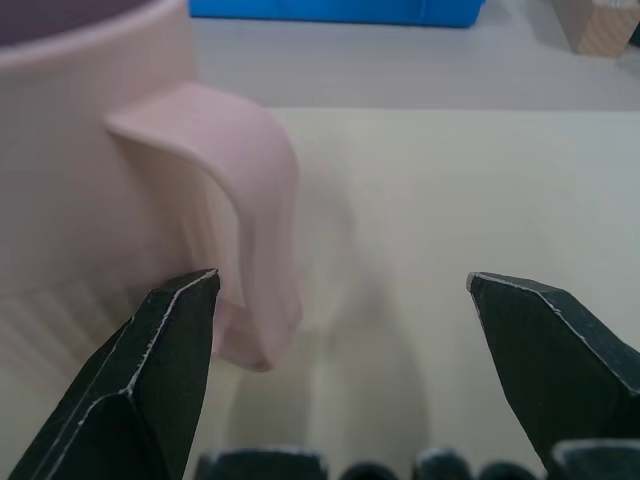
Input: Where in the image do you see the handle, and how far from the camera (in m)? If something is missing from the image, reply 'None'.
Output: <235, 190>, 0.072 m
